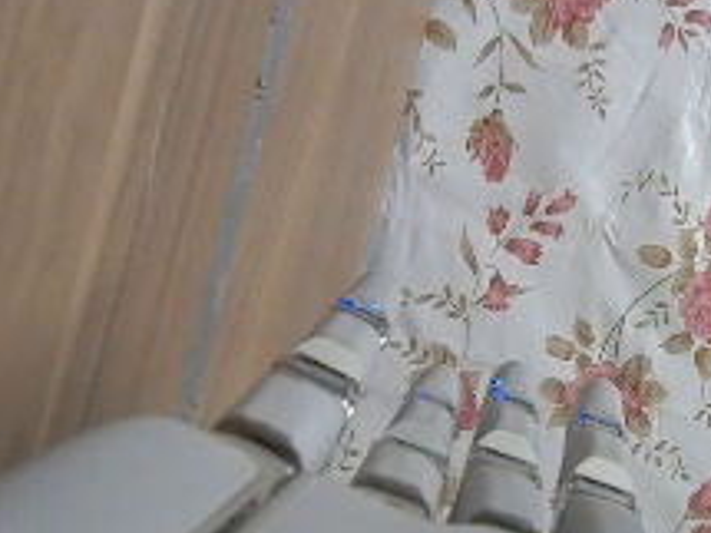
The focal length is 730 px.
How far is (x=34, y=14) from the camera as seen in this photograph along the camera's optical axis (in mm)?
176

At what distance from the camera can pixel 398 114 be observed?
54.7 cm

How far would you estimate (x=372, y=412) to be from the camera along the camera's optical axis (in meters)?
0.576

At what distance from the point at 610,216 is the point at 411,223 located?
15.0 cm

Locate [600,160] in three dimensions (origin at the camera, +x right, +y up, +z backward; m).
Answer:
(0.185, 0.075, -0.539)

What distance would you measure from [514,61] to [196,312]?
348mm

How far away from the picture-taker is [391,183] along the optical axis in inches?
22.43

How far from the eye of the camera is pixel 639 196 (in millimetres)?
532

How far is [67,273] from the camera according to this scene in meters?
0.211

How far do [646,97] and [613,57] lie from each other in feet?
0.119

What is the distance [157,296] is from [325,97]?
0.148 metres

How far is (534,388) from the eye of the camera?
0.550 meters

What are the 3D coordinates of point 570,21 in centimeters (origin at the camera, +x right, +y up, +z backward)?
(16.1, 16.6, -54.2)

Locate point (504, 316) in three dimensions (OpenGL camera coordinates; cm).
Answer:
(11.6, -3.5, -55.5)

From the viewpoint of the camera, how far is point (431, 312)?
1.856 feet

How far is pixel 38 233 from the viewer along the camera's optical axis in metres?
0.195

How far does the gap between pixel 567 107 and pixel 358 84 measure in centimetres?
19.5
